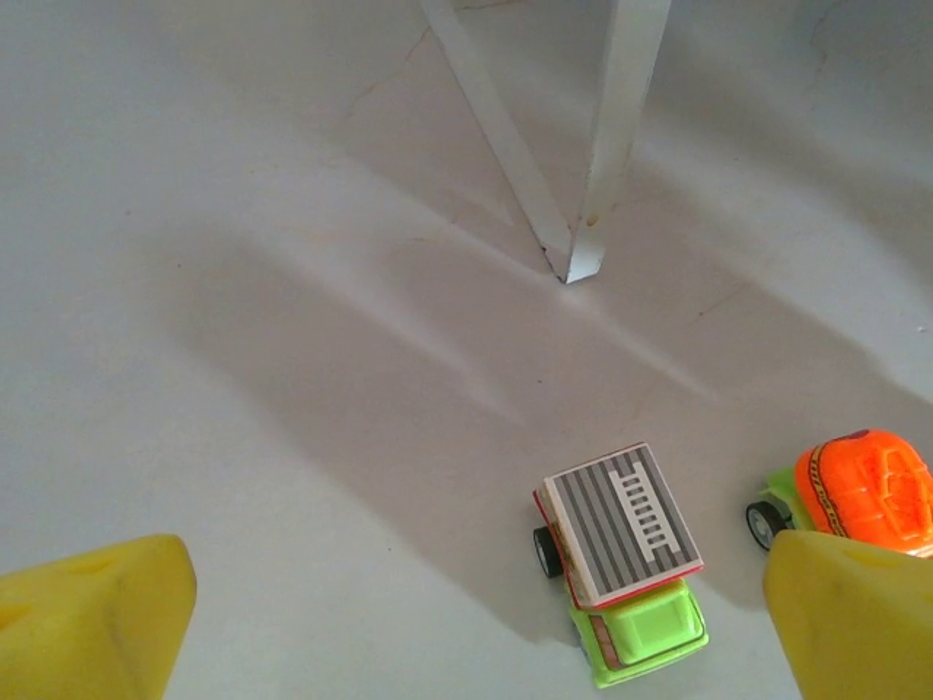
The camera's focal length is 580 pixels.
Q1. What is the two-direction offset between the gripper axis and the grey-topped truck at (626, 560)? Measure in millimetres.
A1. Right: 32 millimetres, then down: 21 millimetres.

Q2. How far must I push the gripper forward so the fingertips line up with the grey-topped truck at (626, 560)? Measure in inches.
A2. About 0.8 inches.

